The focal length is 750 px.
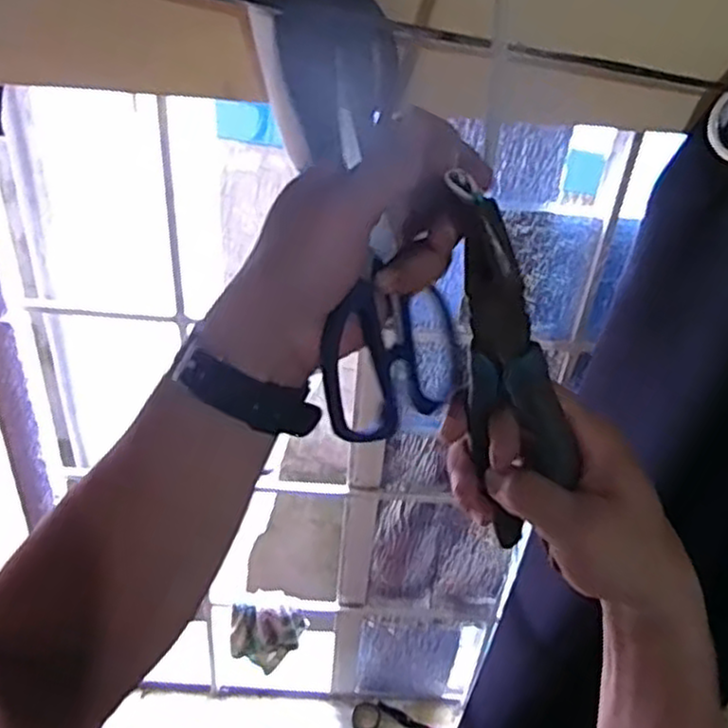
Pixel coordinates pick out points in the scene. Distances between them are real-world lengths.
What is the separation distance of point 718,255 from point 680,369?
3.67 inches

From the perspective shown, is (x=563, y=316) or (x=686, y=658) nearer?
(x=686, y=658)

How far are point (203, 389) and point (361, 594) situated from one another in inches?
29.28

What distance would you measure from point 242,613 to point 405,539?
25.6 cm

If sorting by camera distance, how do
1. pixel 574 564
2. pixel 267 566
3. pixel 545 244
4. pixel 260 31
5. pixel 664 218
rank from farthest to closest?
pixel 267 566 > pixel 545 244 > pixel 664 218 > pixel 260 31 > pixel 574 564

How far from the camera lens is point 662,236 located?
579 millimetres

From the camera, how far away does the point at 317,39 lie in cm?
48.1

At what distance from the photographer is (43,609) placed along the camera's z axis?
0.378 m

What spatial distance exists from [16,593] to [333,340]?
0.705 feet

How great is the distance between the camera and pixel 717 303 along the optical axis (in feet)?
1.820

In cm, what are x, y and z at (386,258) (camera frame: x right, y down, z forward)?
(1.1, -5.1, 36.3)

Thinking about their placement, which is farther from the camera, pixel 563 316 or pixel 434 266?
pixel 563 316

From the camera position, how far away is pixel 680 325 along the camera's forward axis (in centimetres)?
57.6

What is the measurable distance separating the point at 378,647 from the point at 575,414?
852mm

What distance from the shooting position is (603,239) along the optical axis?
684 mm

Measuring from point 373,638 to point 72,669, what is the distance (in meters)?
0.791

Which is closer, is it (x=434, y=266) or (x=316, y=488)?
(x=434, y=266)

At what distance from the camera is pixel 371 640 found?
1108 mm

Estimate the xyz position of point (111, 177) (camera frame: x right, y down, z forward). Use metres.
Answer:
(-0.285, -0.211, 0.851)

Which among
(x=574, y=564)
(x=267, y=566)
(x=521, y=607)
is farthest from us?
(x=267, y=566)

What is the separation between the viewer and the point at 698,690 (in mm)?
365

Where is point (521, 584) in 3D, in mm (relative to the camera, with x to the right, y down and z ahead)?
(180, 252, 859)

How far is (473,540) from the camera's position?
0.964 meters
